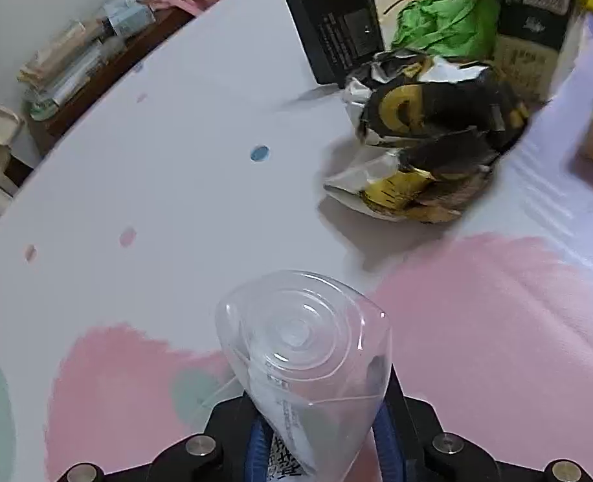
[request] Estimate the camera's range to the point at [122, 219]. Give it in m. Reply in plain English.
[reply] In this image, the depth of the point at [122, 219] is roughly 0.222 m.
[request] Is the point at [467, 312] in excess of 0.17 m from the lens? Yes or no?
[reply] no
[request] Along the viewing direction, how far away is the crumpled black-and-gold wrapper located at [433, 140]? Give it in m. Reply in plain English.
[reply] The range from the camera to the crumpled black-and-gold wrapper located at [433, 140] is 0.134 m.
